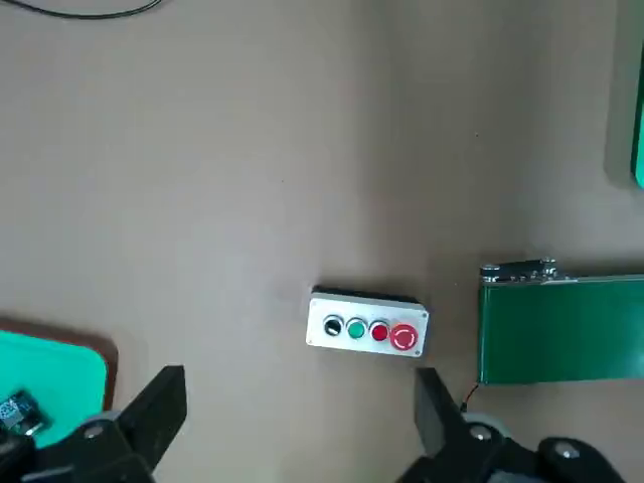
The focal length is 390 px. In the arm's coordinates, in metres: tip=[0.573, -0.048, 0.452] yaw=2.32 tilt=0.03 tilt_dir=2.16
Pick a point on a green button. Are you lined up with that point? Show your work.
Green button: pixel (356, 327)
Spot straight below the gripper: (315, 241)
Error right in the image ~ 0.059 m
Error up in the image ~ -0.114 m
Image right, in the arm's axes = (cos(yaw), sin(yaw)) = (cos(2.32), sin(2.32)) = (-0.681, 0.732)
Image up, in the arm's axes = (-sin(yaw), cos(yaw)) = (-0.732, -0.681)
Move = error right * image right + error up * image up = 0.059 * (-0.681, 0.732) + (-0.114) * (-0.732, -0.681) = (0.043, 0.121) m
Target = tip + move = (0.573, -0.048) + (0.043, 0.121) = (0.616, 0.073) m
Length of the move = sqrt(0.043**2 + 0.121**2) = 0.128 m
Lined up (within 0.02 m)? 0.128 >= 0.02, so no
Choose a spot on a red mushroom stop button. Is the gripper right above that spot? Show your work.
Red mushroom stop button: pixel (404, 334)
Spot straight below the gripper: (315, 241)
Error right in the image ~ 0.124 m
Error up in the image ~ -0.121 m
Image right, in the arm's axes = (cos(yaw), sin(yaw)) = (cos(2.32), sin(2.32)) = (-0.681, 0.732)
Image up, in the arm's axes = (-sin(yaw), cos(yaw)) = (-0.732, -0.681)
Move = error right * image right + error up * image up = 0.124 * (-0.681, 0.732) + (-0.121) * (-0.732, -0.681) = (0.004, 0.173) m
Target = tip + move = (0.573, -0.048) + (0.004, 0.173) = (0.577, 0.125) m
Length of the move = sqrt(0.004**2 + 0.173**2) = 0.173 m
Lined up (within 0.02 m)? 0.173 >= 0.02, so no
